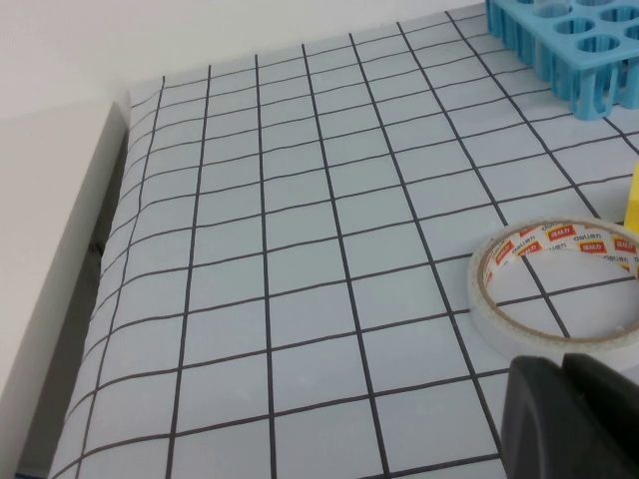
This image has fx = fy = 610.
Query: Which is closest to the camera between the point at 157,192 and the point at 599,211?
Result: The point at 599,211
Query: Which is closest to the camera between the point at 574,372 and the point at 384,279?
Result: The point at 574,372
Query: Which is closest to the camera between the point at 128,261 and the point at 575,421?
Result: The point at 575,421
Query: What depth would a depth sensor at the camera report for the point at 547,207? [m]
Result: Around 0.372 meters
Query: Roughly how far is the point at 574,372 from the point at 599,211 in the actual scene? [m]
Result: Around 0.287 meters
